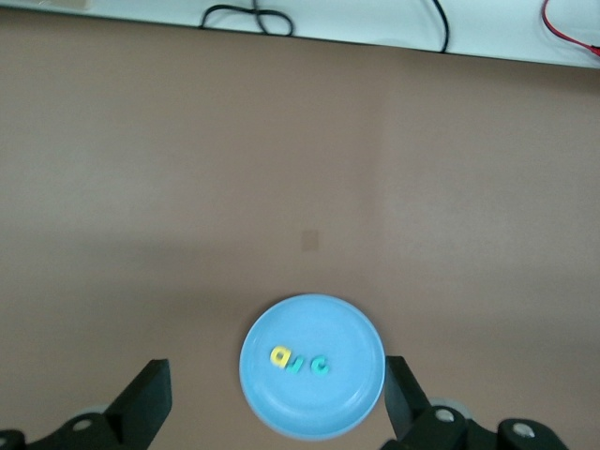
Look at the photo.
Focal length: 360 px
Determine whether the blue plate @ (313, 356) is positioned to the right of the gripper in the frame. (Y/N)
Y
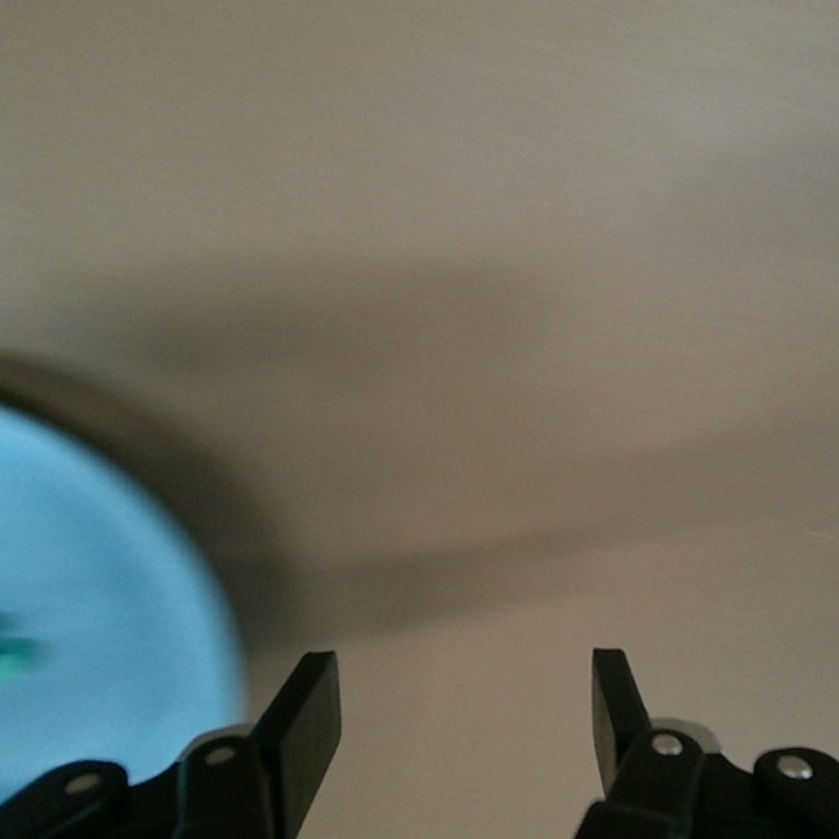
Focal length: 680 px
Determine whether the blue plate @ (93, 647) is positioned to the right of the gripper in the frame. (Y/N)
N
